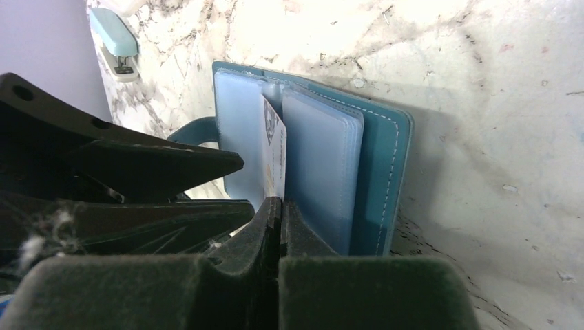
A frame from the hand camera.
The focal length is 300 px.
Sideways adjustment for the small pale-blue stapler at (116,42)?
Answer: Left by 19.2 centimetres.
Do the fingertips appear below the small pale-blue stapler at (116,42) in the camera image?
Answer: Yes.
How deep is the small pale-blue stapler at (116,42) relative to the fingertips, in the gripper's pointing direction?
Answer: 23.7 centimetres.
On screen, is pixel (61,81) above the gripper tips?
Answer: Yes.
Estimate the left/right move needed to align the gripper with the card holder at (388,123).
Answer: Right by 3.5 centimetres.
